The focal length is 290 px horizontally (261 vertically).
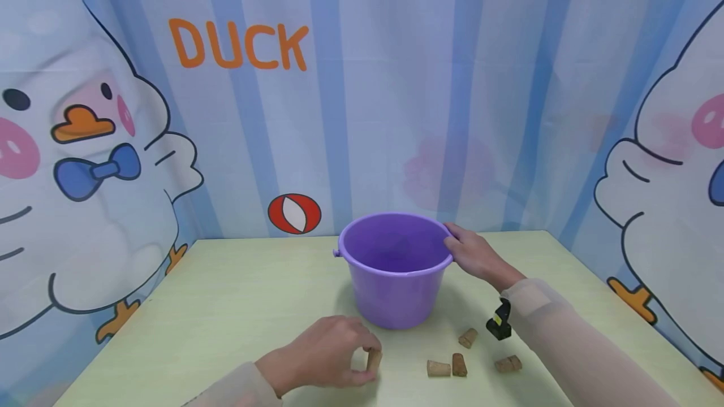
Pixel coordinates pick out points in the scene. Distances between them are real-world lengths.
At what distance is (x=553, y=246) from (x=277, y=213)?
28.29 inches

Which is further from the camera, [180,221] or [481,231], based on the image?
[481,231]

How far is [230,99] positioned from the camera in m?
0.633

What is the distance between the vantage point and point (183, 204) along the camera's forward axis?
2.469ft

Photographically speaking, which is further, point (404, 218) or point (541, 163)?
point (541, 163)

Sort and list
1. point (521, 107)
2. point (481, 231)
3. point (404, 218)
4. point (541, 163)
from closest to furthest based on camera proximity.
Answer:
point (404, 218) < point (521, 107) < point (541, 163) < point (481, 231)

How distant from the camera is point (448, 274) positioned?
2.339 ft

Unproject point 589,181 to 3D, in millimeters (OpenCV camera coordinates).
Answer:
(519, -58, 670)

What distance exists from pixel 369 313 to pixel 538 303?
28.6 centimetres

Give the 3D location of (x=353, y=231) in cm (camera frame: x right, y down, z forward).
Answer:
(-2.1, 6.3, 60.3)

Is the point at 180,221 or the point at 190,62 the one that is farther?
the point at 180,221

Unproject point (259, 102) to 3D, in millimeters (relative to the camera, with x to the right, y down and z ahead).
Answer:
(-226, -245, 637)

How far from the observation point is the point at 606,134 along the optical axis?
62.6 centimetres

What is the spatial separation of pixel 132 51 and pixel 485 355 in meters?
0.913

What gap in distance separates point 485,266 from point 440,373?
20.5 centimetres

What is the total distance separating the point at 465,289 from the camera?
0.639 m

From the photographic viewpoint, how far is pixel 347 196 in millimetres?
763

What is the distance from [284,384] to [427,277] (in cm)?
28.4

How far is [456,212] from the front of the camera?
799mm

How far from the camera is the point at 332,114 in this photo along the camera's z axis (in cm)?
65.6

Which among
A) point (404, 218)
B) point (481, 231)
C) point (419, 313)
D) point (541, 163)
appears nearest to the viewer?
point (419, 313)

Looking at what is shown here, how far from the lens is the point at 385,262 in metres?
0.623

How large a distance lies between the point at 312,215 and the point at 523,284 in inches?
21.28
